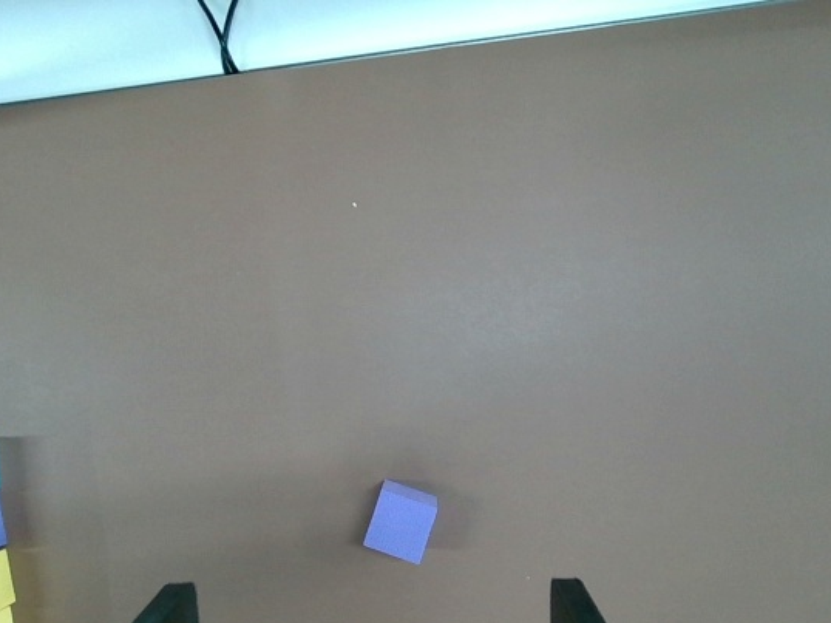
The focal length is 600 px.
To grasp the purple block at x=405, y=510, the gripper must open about 6.0 centimeters.
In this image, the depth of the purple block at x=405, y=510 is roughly 59.6 centimeters.
